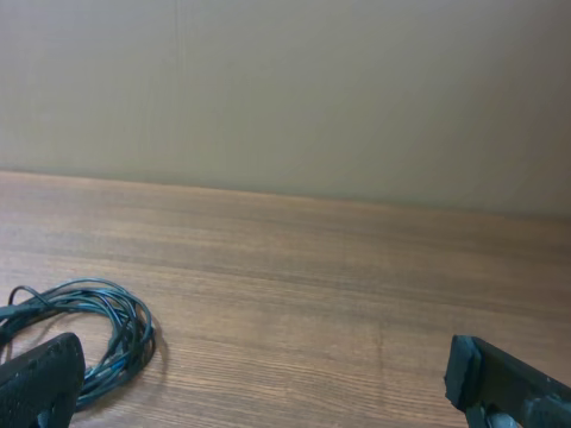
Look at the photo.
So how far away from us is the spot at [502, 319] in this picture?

15.4 inches, roughly.

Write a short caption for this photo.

Coiled dark cable on a wooden surface

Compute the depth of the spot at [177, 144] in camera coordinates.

Estimated at 24.6 inches.

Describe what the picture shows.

A bundle of dark, bluish-green cable lies at the left of a brown wooden surface in front of a plain pale wall, with black gripper fingers at the lower corners.

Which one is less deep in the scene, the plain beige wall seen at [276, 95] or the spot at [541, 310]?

The spot at [541, 310] is closer to the camera.

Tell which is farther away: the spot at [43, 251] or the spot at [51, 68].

It's the spot at [51, 68].

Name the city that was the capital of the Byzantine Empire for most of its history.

Constantinople was the capital of the Byzantine Empire for most of its history.

